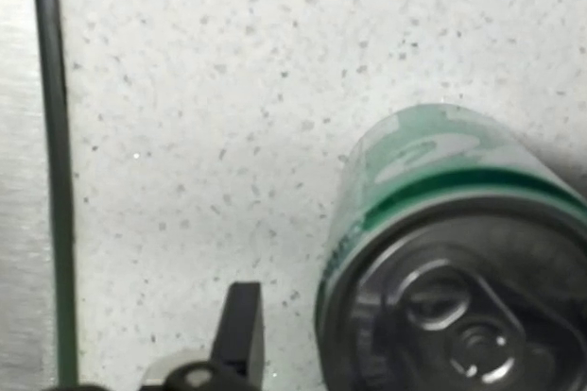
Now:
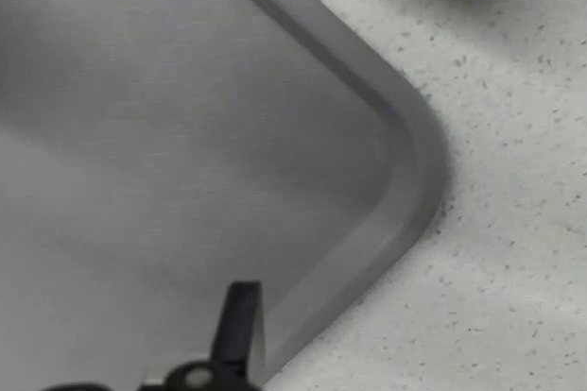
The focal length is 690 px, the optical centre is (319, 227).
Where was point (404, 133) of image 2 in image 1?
out of view
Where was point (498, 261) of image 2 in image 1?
out of view
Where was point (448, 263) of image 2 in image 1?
out of view
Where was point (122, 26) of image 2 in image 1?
out of view
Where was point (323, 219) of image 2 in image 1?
out of view
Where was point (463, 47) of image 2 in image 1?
out of view
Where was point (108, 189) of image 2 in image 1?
out of view
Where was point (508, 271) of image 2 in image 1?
out of view
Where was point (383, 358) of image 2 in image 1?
out of view
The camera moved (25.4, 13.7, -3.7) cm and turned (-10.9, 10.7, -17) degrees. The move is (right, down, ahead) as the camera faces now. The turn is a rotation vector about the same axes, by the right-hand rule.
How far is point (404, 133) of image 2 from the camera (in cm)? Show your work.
Match in image 1: out of view, so can't triangulate
Depth ≈ 30.3 cm
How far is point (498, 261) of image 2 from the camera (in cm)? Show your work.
Match in image 1: out of view, so can't triangulate
Depth ≈ 34.4 cm
